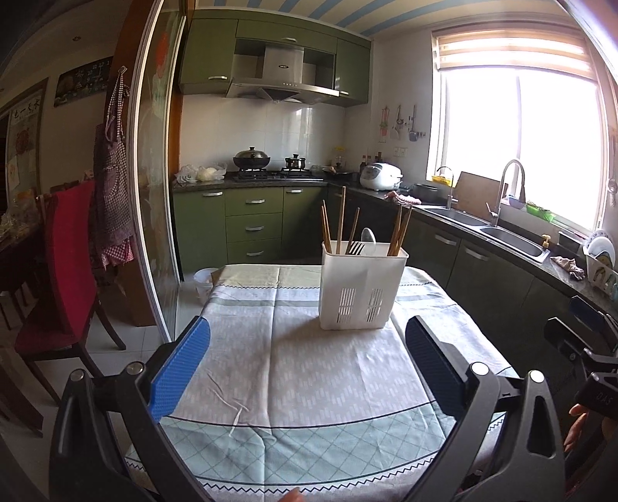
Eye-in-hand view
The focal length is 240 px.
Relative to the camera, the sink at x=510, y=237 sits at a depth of 0.958 metres.
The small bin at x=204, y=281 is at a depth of 1.578 metres.
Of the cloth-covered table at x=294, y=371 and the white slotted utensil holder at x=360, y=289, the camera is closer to the cloth-covered table.
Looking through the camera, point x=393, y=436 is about 0.226 metres away.
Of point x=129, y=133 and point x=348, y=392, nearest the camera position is point x=348, y=392.
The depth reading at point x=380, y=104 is 1.900 metres.
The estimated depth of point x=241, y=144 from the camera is 2.031 metres.
